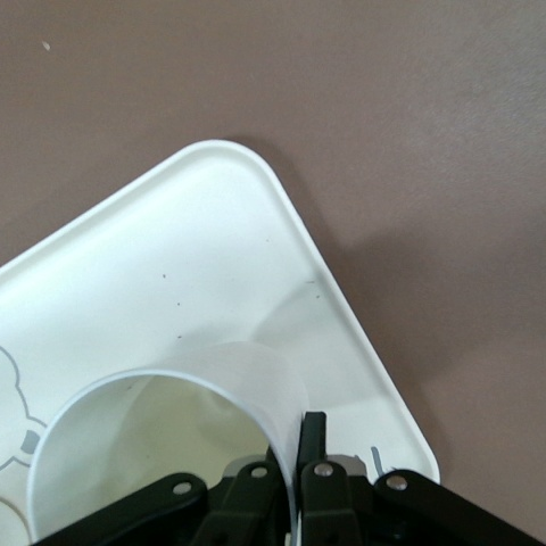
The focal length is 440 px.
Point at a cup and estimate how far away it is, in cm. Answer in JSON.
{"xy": [195, 412], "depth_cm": 20.7}
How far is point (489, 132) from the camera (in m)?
0.20
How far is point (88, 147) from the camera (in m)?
0.22
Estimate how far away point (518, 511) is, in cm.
23.3
